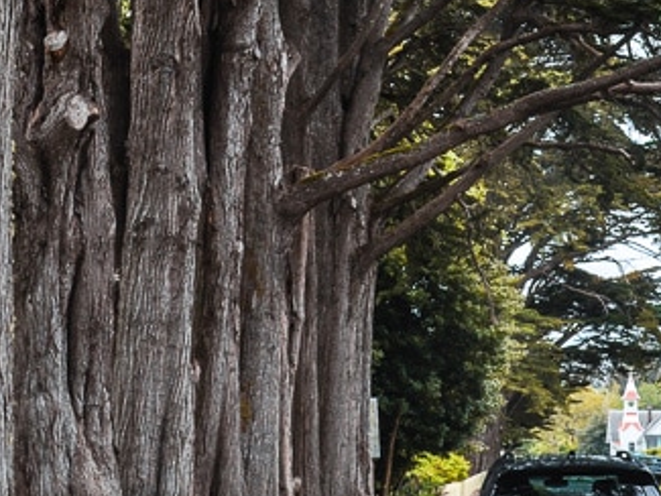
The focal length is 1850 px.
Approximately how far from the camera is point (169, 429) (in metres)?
18.8

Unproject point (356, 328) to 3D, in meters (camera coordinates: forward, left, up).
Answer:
(31.18, -0.45, -1.35)

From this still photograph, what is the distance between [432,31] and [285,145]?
514 cm

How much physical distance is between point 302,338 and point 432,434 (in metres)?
17.4

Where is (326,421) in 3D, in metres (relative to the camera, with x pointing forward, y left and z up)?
(30.60, 0.06, -2.85)

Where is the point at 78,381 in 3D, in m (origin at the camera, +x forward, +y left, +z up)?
(17.11, 2.28, -1.21)

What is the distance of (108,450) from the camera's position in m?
17.1

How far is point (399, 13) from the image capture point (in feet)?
97.3

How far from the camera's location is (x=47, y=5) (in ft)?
51.4

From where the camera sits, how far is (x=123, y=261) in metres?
18.5

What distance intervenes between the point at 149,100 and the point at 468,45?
10.1 metres

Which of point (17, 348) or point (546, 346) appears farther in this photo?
point (546, 346)

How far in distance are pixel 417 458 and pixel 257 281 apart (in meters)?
27.0

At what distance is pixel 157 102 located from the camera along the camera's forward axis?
18.8 m

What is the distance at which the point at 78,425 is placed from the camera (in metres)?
16.5

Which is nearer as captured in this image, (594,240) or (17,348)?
(17,348)

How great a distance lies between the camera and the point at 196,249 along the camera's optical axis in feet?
66.0

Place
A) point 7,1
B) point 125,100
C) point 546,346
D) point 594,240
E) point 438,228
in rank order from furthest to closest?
point 546,346, point 594,240, point 438,228, point 125,100, point 7,1

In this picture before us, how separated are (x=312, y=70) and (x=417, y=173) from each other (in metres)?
3.18

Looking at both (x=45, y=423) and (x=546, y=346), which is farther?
(x=546, y=346)

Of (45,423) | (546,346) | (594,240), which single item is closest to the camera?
(45,423)

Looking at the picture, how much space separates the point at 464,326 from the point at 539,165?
8882 mm

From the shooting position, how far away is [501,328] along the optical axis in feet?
143
